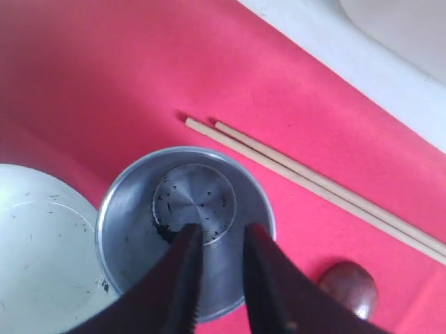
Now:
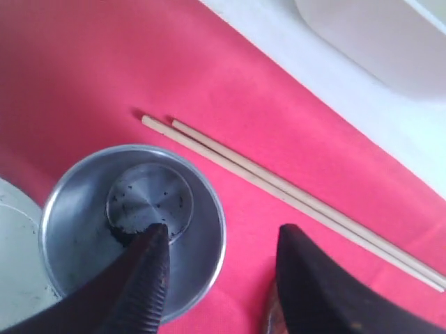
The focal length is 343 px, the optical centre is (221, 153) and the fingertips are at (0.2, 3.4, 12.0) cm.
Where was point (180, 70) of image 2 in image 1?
[222, 72]
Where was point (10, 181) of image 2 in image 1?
[65, 181]
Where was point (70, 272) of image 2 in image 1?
[122, 269]
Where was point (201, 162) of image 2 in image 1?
[244, 162]
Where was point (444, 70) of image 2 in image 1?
out of view
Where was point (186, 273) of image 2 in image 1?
[232, 271]
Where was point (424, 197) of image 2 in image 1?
out of view
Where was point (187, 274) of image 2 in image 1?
[232, 272]
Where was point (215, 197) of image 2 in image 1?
[263, 196]
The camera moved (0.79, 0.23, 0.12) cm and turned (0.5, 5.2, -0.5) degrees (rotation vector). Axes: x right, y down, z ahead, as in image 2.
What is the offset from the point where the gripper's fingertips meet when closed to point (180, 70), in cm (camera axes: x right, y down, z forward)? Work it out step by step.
In image 1: (222, 72)
Lens distortion: small
Without the rotation = (222, 72) rotated by (-0.5, -5.2, 0.5) degrees = (192, 75)
Parallax in x = 192 - 180 = 12 px
Pixels from centre = 192 - 221 = -29 px
Depth = (focal length * move right - pixels from centre * move ahead) / parallax = (343 * 0.79 - (-29) * 0.12) / 12 = (270.97 - (-3.48)) / 12 = 274.45 / 12 = 22.9 cm
Right of the camera = (x - centre x) * depth / focal length = (180 - 221) * 22.9 / 343 = -2.7 cm
Down from the camera = (y - centre y) * depth / focal length = (70 - 153) * 22.9 / 343 = -5.5 cm
From the fingertips = (right, down, depth) - fingertips = (-2.7, -5.5, 22.9) - (0.2, 3.4, 12.0) = (-2.9, -8.9, 10.9) cm
Between the fingers? no
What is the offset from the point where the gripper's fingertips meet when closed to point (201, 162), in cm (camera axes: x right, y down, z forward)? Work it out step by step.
In image 1: (244, 162)
Lens distortion: small
Without the rotation = (244, 162) rotated by (-0.5, -5.2, 0.5) degrees = (213, 165)
Parallax in x = 213 - 201 = 12 px
Pixels from centre = 213 - 221 = -8 px
Depth = (focal length * move right - pixels from centre * move ahead) / parallax = (343 * 0.79 - (-8) * 0.12) / 12 = (270.97 - (-0.96)) / 12 = 271.93 / 12 = 22.7 cm
Right of the camera = (x - centre x) * depth / focal length = (201 - 221) * 22.7 / 343 = -1.3 cm
Down from the camera = (y - centre y) * depth / focal length = (162 - 153) * 22.7 / 343 = 0.6 cm
From the fingertips = (right, down, depth) - fingertips = (-1.3, 0.6, 22.7) - (0.2, 3.4, 12.0) = (-1.5, -2.8, 10.7) cm
Between the fingers? no
